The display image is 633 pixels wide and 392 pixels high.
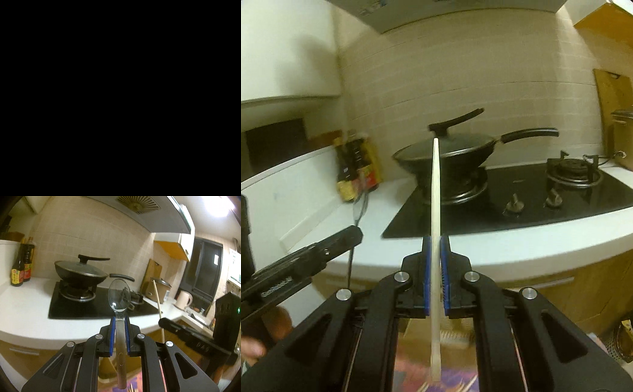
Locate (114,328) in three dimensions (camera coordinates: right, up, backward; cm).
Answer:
(-0.7, -3.4, -9.5)

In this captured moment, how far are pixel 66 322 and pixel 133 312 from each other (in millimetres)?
354

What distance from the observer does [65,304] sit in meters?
0.343

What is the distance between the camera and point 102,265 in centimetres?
78.9

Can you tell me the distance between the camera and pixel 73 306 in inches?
14.08

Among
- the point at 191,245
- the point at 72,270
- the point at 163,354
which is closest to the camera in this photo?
the point at 163,354

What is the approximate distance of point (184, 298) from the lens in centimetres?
97.7

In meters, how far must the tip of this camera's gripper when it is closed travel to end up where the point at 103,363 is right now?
0.155

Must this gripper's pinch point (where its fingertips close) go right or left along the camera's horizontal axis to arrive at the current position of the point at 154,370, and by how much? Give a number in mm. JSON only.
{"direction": "right", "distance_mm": 22}

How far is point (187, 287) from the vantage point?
1317mm

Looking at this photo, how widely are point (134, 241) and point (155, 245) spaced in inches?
13.79

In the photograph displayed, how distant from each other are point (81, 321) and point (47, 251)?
2.028ft

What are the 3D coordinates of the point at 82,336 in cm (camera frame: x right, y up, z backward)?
(-11.1, -11.9, -23.9)

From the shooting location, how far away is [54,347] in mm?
187

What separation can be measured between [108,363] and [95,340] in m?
0.162

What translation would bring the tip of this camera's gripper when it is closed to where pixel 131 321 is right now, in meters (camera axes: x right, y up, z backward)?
(0.052, -0.084, -0.288)

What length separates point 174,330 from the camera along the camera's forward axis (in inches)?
4.88

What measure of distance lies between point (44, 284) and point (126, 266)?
76.3 cm

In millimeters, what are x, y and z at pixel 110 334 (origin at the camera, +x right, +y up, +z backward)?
(-9, -37, -84)

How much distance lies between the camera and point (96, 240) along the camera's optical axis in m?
0.653

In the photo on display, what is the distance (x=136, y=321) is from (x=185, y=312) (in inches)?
36.93

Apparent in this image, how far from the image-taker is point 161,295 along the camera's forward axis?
91.0cm

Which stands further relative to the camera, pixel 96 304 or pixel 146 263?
pixel 146 263

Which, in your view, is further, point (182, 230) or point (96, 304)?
point (182, 230)

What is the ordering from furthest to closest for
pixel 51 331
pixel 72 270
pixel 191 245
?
pixel 191 245 → pixel 72 270 → pixel 51 331

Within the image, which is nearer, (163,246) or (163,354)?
(163,354)

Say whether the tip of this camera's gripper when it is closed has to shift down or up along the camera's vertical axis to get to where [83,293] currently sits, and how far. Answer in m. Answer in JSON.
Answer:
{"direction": "up", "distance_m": 0.047}
